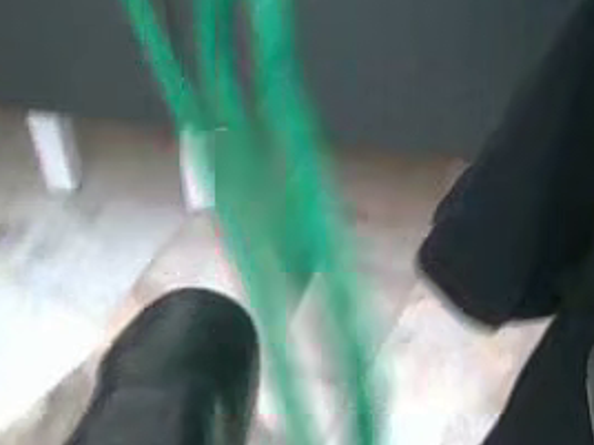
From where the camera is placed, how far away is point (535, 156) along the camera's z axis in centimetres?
38.2

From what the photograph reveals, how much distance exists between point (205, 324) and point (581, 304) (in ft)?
1.17

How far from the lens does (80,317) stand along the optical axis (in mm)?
1069

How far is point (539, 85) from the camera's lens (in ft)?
1.22

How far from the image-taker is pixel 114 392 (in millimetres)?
79

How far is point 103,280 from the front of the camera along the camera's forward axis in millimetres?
1110

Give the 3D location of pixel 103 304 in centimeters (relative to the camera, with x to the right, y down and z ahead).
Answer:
(-22.9, 10.0, 108.5)

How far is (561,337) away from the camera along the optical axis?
1.447ft

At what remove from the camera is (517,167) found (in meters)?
0.39

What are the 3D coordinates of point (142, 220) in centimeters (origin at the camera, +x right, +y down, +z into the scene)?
(-19.5, -0.1, 117.7)

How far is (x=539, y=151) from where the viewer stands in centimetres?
37.9

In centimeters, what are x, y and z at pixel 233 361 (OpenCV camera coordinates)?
(-0.6, 1.4, 9.0)

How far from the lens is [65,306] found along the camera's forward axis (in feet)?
3.55

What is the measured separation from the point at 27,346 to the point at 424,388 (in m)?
0.46
